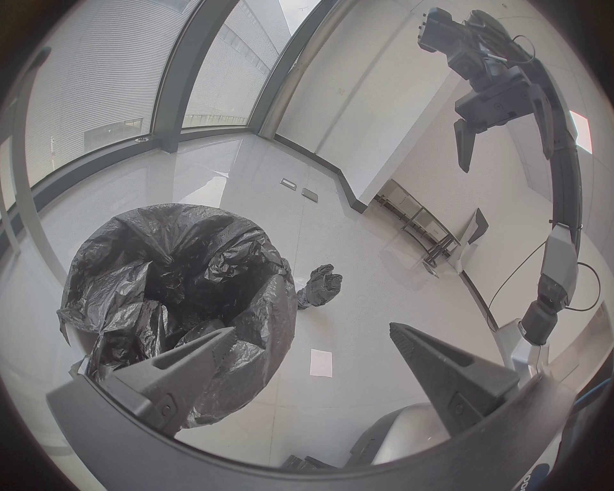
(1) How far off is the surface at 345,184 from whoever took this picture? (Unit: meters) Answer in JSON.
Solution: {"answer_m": 1.82}
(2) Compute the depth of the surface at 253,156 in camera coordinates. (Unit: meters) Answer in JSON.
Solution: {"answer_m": 1.17}
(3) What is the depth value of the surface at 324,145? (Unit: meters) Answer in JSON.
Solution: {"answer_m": 2.14}
